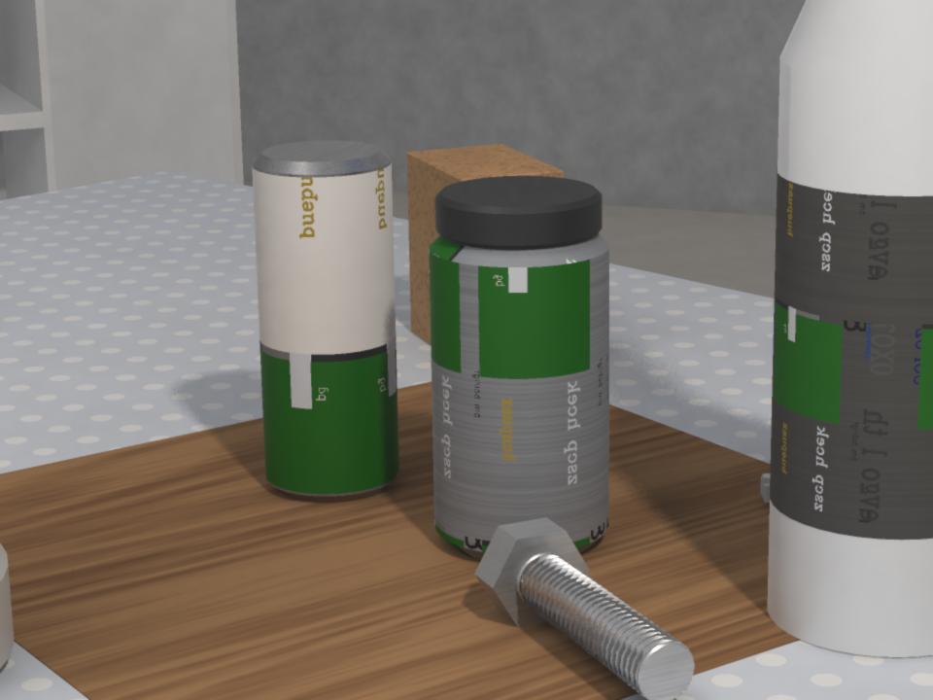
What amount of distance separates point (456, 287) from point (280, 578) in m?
0.12

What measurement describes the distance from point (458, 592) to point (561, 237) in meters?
0.13

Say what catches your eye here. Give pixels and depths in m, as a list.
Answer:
- bolt [565,597]: 0.691 m

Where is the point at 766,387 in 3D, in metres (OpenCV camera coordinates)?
(0.136, 0.017, 0.983)

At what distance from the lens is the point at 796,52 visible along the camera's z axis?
669 millimetres

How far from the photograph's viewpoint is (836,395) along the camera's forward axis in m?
0.68

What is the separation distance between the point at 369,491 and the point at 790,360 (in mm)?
214

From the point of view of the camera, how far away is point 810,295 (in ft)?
2.22

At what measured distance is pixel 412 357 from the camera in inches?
40.97

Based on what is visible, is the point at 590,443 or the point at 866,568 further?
the point at 590,443

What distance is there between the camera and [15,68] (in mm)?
2457

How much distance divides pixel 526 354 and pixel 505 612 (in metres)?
0.09

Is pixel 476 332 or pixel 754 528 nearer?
pixel 476 332

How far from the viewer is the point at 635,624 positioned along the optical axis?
0.66 meters

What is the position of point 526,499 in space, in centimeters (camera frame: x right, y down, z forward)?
(2.1, 5.2, 76.3)

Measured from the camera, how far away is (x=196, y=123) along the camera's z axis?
223.7 cm

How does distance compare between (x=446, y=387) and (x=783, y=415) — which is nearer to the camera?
(x=783, y=415)

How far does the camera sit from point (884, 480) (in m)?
0.68
